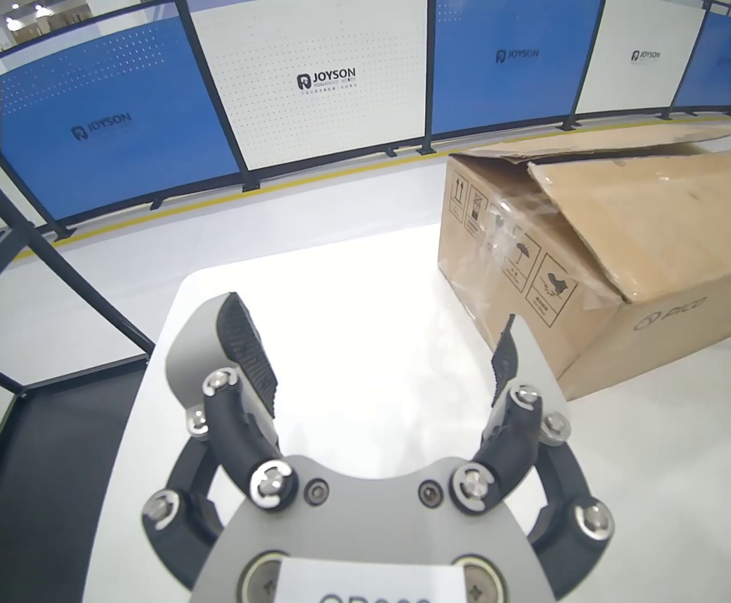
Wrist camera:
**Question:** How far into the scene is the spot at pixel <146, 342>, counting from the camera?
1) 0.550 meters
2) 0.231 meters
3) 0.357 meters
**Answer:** 1

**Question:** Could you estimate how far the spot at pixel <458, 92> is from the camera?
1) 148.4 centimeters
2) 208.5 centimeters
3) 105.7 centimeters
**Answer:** 2

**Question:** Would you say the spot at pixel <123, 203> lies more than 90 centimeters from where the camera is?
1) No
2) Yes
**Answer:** 2

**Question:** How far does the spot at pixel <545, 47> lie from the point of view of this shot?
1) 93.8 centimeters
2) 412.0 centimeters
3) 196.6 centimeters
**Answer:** 3

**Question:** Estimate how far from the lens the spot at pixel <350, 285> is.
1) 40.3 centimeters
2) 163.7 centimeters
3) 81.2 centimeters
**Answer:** 1

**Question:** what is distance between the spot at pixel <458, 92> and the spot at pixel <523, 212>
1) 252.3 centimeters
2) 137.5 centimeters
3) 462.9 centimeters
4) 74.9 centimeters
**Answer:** 1

